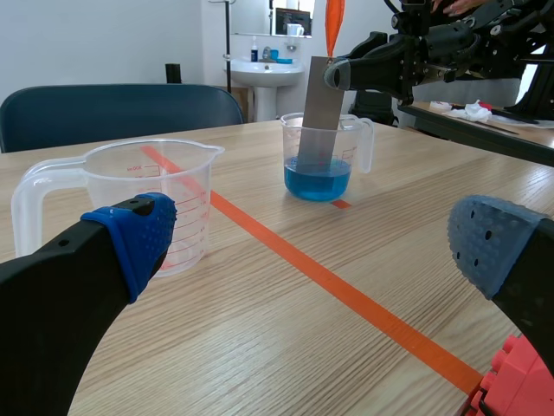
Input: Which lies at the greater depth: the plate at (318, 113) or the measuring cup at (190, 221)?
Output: The plate is further.
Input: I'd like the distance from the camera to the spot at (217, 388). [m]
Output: I'd say 0.180 m.
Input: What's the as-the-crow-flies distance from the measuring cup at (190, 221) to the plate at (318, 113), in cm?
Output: Around 19.5 cm.
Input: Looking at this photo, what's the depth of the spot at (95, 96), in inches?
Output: Roughly 24.9 in from the viewpoint.
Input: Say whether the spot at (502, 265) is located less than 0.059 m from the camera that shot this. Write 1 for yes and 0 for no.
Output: 0
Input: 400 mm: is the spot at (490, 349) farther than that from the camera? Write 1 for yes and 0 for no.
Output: 0
